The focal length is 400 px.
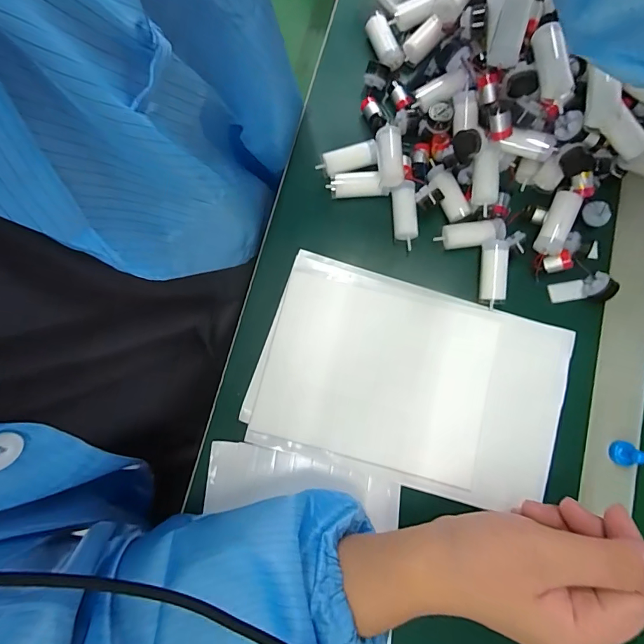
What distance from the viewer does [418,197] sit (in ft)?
1.107

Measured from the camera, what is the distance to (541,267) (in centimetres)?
33.4

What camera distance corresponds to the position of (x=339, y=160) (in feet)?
1.153

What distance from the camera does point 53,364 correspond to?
20.8 centimetres

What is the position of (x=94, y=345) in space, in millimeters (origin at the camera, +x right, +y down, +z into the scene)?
(-126, 13, 227)

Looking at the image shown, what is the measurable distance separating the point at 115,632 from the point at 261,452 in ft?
0.438

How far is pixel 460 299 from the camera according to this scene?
0.337m

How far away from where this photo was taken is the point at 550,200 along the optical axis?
331mm

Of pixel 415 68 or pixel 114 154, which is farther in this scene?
pixel 415 68

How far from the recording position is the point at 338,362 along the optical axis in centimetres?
34.3

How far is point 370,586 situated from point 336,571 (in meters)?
0.021

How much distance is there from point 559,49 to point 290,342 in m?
0.294

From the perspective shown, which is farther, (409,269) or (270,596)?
(409,269)

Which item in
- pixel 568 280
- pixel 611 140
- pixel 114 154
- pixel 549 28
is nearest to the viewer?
pixel 114 154

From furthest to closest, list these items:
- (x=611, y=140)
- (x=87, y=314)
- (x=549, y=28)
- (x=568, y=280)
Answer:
(x=568, y=280)
(x=611, y=140)
(x=549, y=28)
(x=87, y=314)

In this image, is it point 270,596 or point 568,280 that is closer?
point 270,596

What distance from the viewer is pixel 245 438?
32.2 cm

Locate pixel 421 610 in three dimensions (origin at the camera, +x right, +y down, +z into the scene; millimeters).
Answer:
(59, 171, 245)

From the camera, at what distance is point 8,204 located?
0.472 ft

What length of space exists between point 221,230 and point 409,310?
0.166m

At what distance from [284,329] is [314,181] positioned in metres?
0.135

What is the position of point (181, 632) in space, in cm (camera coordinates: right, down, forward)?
(-8.0, 17.6, 23.7)

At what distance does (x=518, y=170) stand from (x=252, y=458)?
0.327 m
